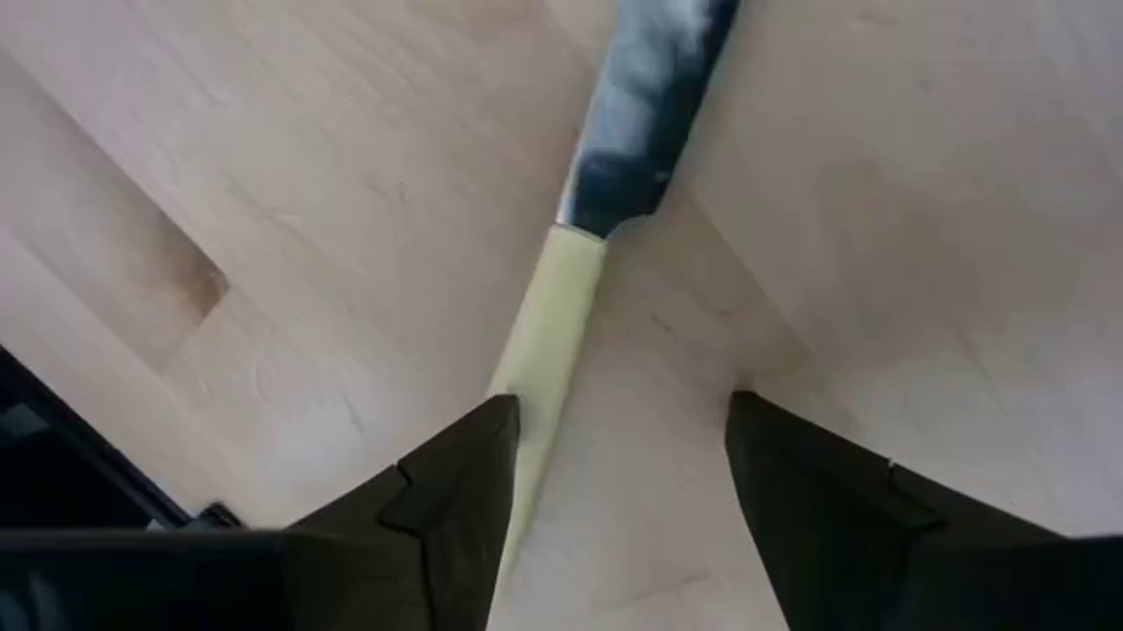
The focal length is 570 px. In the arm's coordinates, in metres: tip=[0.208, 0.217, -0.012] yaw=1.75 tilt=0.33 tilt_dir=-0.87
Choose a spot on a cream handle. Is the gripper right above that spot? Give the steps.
Cream handle: pixel (539, 351)
Spot straight below the gripper: (619, 417)
Offset right in the image ≈ -0.013 m
Offset up in the image ≈ 0.016 m
Image right, in the arm's axes = (cos(yaw), sin(yaw)) = (cos(1.75), sin(1.75)) = (-0.178, 0.984)
Image up, in the arm's axes = (-sin(yaw), cos(yaw)) = (-0.984, -0.178)
Move = offset right × image right + offset up × image up = -0.013 × (-0.178, 0.984) + 0.016 × (-0.984, -0.178) = (-0.013, -0.016) m
New position = tip + move = (0.208, 0.217) + (-0.013, -0.016) = (0.195, 0.201) m
Length of the move = √((-0.013)² + (-0.016)²) = 0.021 m
Lined up (within 0.02 m)? 0.021 ≥ 0.02, so no
